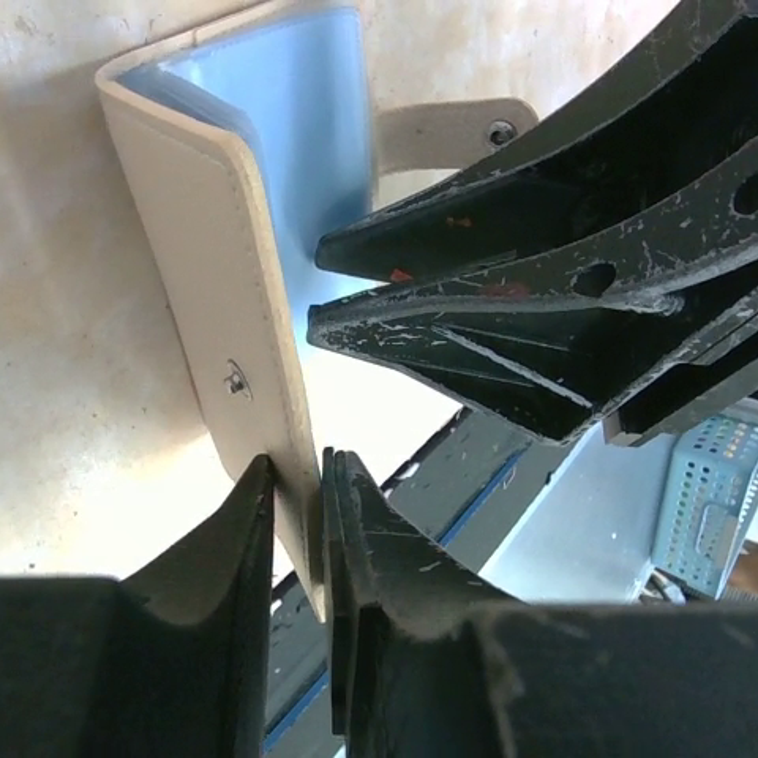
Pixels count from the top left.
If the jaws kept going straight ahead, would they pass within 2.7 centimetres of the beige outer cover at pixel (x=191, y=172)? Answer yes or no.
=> No.
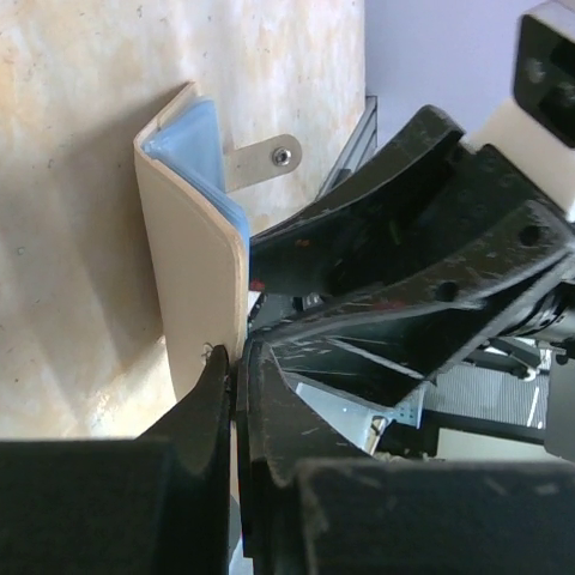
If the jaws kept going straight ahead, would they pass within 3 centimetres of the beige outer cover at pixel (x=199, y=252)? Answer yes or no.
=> Yes.
